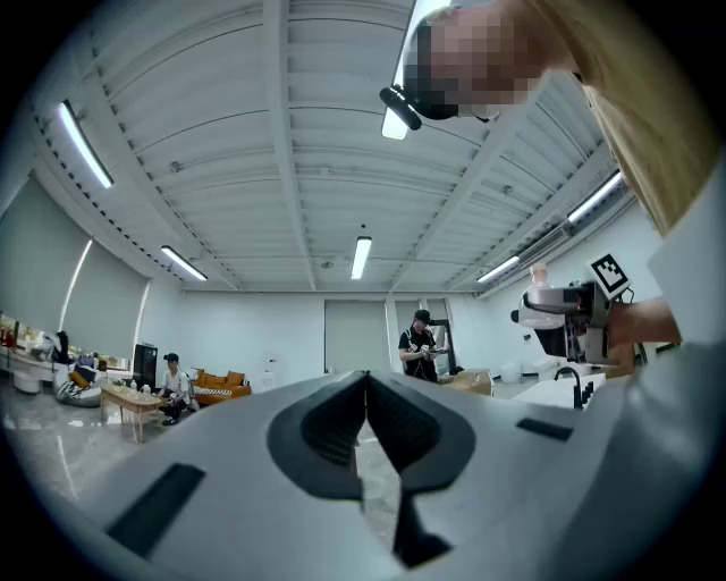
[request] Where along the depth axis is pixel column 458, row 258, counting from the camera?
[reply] 321 centimetres
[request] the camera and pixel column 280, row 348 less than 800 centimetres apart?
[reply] yes
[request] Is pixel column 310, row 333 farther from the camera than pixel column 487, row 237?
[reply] yes
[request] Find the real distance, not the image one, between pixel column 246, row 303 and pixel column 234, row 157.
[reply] 321 centimetres
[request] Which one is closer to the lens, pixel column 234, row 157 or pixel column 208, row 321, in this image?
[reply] pixel column 234, row 157
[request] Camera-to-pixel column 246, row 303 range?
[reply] 349 centimetres
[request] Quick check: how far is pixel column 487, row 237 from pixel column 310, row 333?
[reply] 397 centimetres
